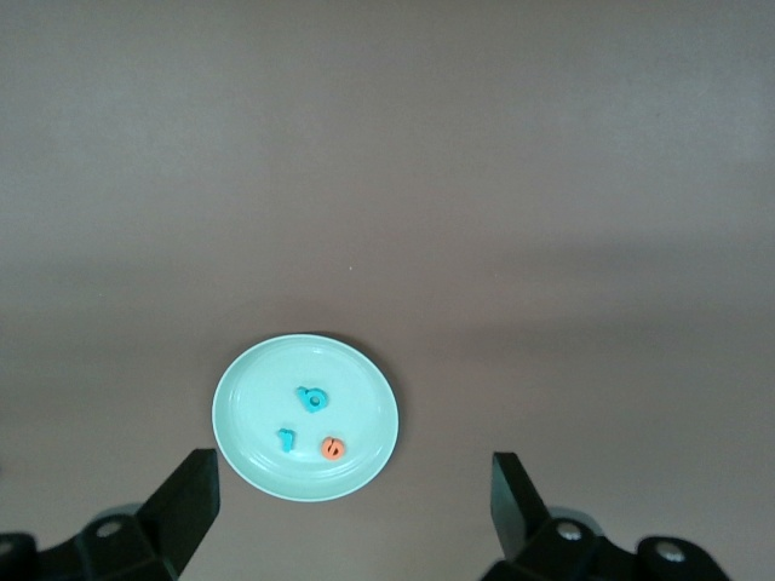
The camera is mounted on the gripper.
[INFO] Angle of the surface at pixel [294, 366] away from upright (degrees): 87
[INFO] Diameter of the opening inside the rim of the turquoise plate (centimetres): 18.6
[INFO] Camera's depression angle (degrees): 76
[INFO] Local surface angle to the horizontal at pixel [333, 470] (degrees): 24
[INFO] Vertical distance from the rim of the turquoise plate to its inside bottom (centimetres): 2.1
